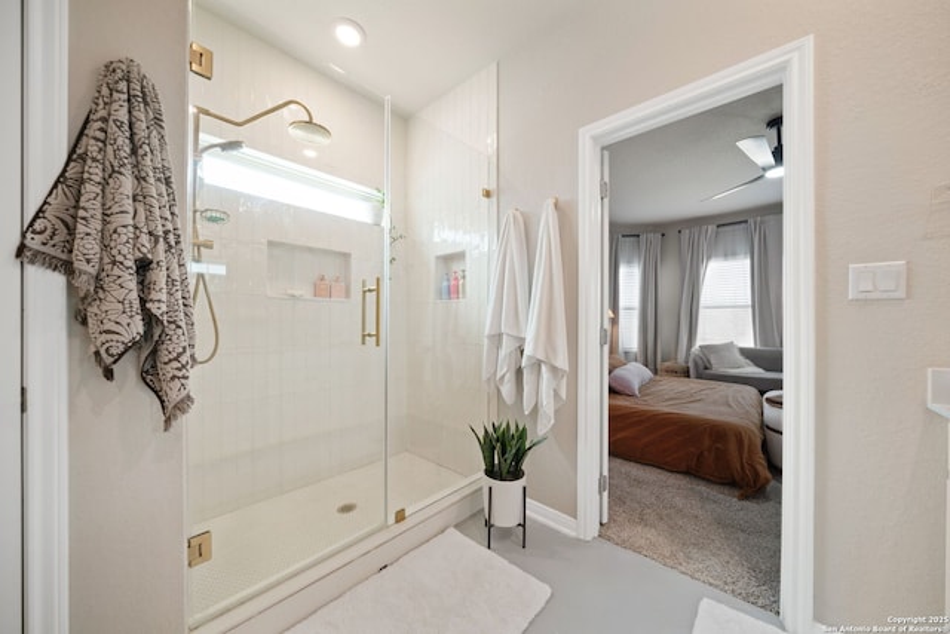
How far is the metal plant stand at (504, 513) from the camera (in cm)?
172.2
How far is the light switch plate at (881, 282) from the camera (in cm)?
108.8
